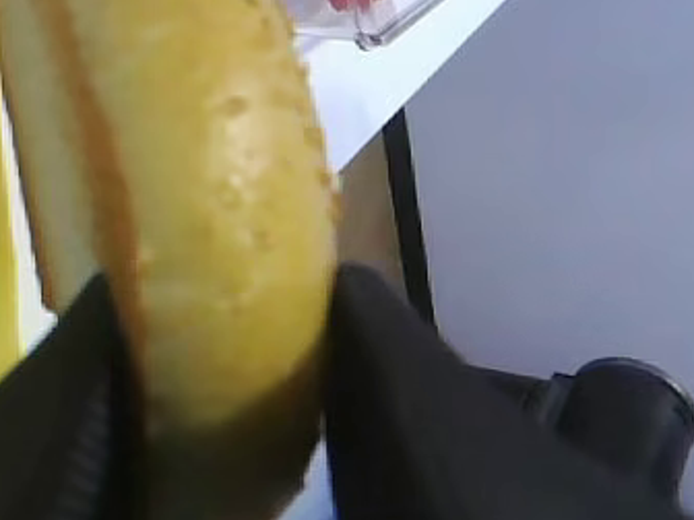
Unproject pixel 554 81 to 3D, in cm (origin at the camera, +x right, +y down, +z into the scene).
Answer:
(44.8, -39.0, 224.4)

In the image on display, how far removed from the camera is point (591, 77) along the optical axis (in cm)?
219.4

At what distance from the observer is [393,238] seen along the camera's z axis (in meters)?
2.826

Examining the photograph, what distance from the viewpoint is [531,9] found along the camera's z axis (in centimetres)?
216.5

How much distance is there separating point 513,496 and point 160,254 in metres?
0.036

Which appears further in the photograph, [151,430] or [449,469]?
[151,430]

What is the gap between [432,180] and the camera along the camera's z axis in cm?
256.7

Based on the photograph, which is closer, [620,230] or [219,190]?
[219,190]

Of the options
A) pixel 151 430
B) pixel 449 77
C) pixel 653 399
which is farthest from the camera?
pixel 449 77

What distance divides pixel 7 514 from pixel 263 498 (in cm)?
4.8

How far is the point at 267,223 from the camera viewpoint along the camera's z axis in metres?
0.093

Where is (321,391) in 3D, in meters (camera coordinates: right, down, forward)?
(-0.003, 0.014, 0.110)

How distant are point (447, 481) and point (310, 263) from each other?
0.030 meters

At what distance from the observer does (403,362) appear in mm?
96

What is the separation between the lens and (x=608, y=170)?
2.306m

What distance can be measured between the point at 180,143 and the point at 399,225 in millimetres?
2653

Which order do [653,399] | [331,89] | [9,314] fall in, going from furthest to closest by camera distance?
[653,399] > [331,89] > [9,314]

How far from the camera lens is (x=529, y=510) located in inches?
2.83

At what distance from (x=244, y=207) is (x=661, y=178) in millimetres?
2274

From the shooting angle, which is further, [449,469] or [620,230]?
[620,230]

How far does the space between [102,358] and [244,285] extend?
1.5 centimetres

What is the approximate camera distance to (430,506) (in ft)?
0.245

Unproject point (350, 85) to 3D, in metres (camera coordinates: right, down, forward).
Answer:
(0.002, -0.073, 0.425)
